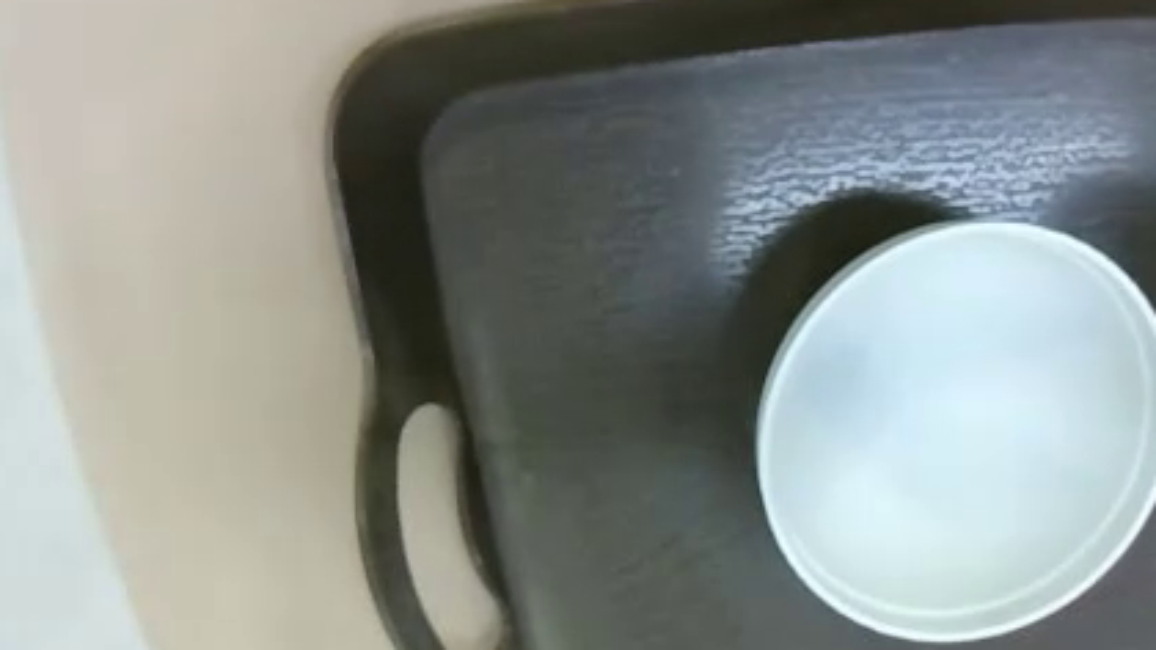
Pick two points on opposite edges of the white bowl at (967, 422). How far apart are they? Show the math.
Real size ≈ 12.8 cm
Edge pixels: (966, 224), (966, 640)
Size in the image = 640 - 224 = 416 px
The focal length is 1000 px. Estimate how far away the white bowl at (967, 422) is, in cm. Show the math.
Distance = focal length × real size / size in the image = 1000 × 12.8 / 416 = 30.8 cm
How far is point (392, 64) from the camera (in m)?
0.245
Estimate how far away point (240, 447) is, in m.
0.266
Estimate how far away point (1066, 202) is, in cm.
30.2
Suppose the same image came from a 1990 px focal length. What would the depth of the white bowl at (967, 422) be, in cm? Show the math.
Distance = focal length × real size / size in the image = 1990 × 12.8 / 416 = 61.2 cm
